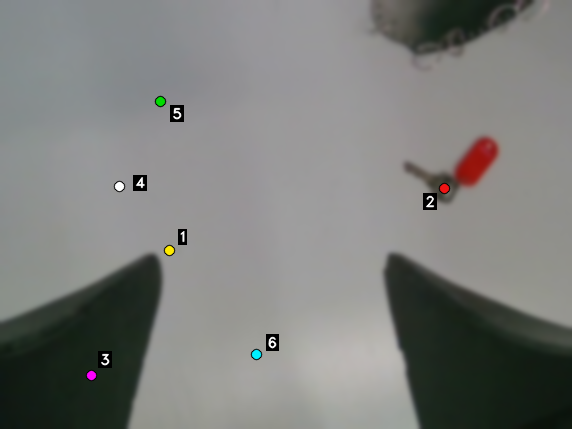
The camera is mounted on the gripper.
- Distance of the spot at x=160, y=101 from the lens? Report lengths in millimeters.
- roughly 315 millimetres
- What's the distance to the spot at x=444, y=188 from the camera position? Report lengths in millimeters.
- roughly 342 millimetres
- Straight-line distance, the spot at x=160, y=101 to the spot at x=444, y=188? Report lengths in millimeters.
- roughly 255 millimetres
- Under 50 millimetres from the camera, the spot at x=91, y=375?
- no
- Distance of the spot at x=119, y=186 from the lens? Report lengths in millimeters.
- roughly 314 millimetres
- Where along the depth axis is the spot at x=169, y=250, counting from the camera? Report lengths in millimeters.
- roughly 320 millimetres
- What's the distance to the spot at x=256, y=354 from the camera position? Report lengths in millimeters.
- roughly 331 millimetres
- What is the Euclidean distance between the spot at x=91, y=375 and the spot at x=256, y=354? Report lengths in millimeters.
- roughly 254 millimetres
